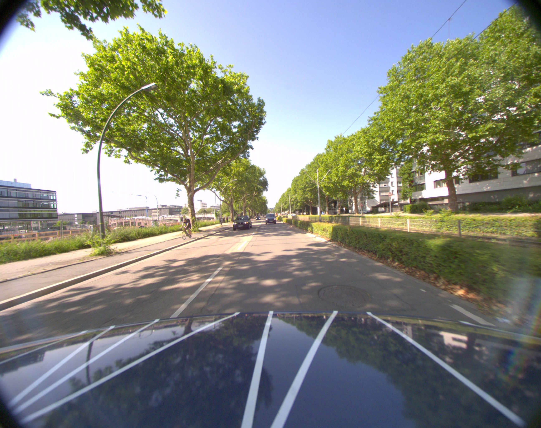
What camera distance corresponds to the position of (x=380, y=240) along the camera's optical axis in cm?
534

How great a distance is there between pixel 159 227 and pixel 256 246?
55.6ft

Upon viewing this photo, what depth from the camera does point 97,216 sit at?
31.1 feet

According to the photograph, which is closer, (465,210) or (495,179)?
(465,210)

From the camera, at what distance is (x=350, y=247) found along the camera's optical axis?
25.1ft

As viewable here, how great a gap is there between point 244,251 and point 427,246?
682 cm

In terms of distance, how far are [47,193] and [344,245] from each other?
393 feet

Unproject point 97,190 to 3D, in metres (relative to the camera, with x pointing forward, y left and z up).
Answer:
(9.51, 8.72, 1.29)

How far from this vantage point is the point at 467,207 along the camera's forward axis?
25306 millimetres

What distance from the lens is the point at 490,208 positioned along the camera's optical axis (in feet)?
72.0

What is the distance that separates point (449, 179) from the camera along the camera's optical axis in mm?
22948

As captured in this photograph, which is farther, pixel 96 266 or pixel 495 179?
pixel 495 179

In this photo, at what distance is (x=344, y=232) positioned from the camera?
7.89 meters

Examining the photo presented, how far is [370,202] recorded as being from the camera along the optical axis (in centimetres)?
6352

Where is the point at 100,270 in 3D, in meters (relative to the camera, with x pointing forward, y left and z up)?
(6.90, 6.21, -1.98)

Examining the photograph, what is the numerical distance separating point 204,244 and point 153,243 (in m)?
3.92

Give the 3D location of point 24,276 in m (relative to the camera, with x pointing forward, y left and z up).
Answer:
(6.51, 8.48, -2.06)

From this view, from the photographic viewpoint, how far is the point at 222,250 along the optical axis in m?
9.82

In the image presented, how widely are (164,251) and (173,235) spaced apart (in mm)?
9165

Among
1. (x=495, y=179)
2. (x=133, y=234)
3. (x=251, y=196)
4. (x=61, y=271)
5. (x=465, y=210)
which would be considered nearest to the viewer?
(x=61, y=271)

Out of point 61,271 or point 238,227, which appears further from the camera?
point 238,227

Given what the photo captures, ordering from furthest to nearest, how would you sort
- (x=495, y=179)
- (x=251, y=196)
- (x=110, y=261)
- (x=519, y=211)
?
(x=251, y=196)
(x=495, y=179)
(x=519, y=211)
(x=110, y=261)

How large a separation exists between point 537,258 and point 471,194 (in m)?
37.7
